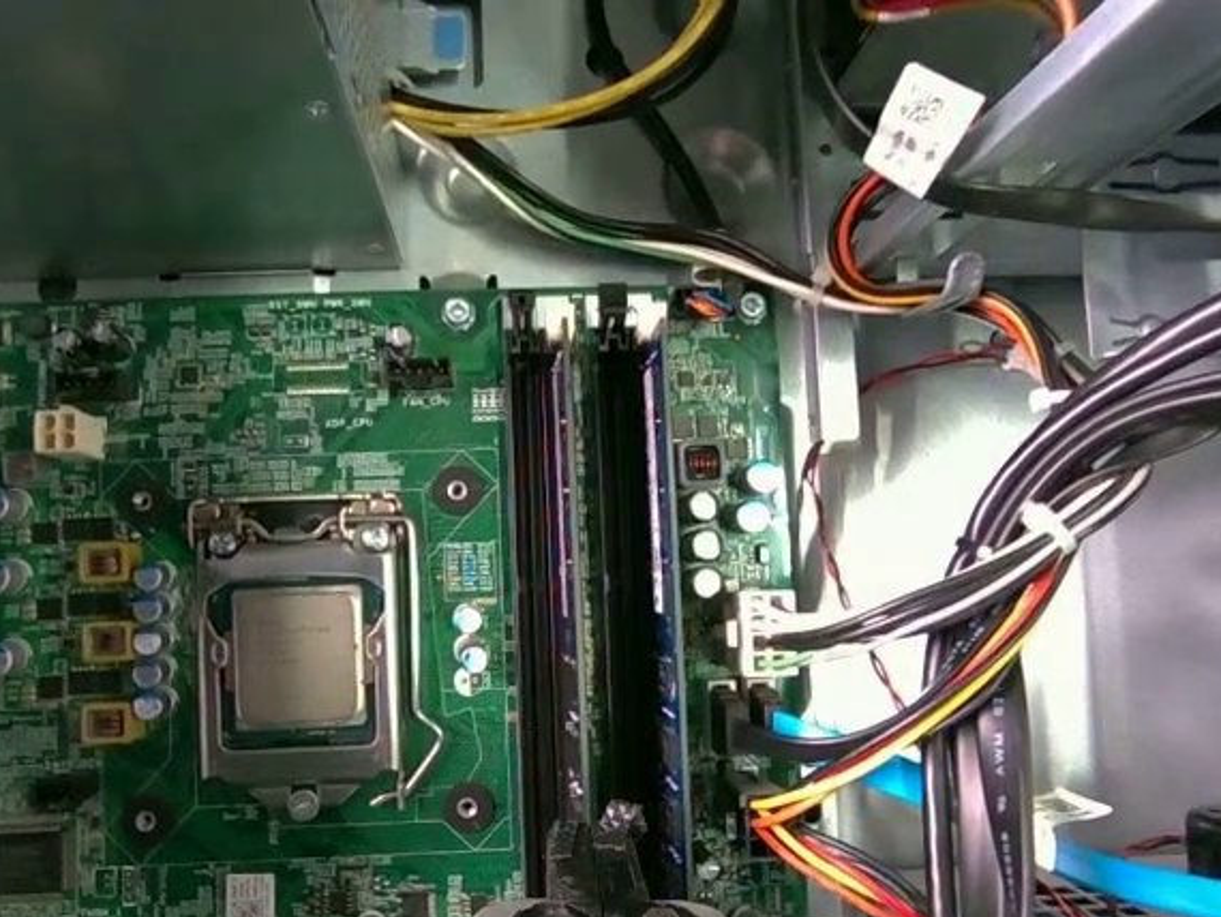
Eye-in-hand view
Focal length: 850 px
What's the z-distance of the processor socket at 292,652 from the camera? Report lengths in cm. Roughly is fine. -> 20cm
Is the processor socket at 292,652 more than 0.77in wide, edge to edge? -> Yes
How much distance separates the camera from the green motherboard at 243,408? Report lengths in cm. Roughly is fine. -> 20cm
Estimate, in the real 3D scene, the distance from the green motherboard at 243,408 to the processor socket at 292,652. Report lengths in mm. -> 60mm
